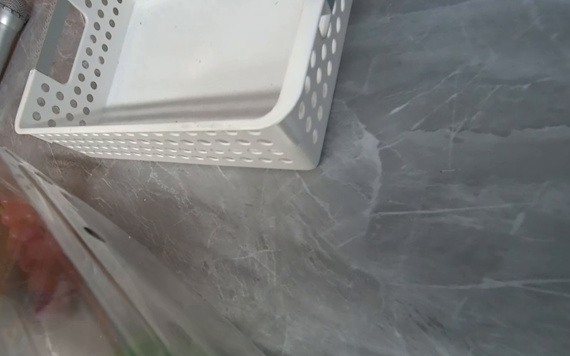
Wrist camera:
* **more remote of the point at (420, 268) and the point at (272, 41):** point at (272, 41)
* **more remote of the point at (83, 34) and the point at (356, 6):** point at (83, 34)
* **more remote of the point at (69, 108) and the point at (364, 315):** point at (69, 108)
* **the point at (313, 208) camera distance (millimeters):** 233
